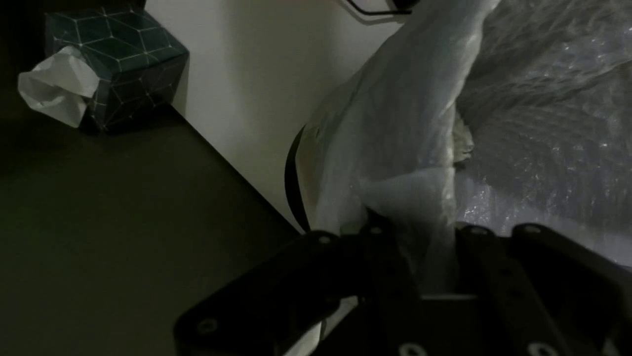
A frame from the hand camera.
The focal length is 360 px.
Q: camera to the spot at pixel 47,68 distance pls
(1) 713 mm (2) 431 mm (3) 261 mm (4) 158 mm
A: 2
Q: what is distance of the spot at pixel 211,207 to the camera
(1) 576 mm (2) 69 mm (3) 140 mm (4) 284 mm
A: 1
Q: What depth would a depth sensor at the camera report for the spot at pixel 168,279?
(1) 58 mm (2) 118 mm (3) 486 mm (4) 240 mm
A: 3
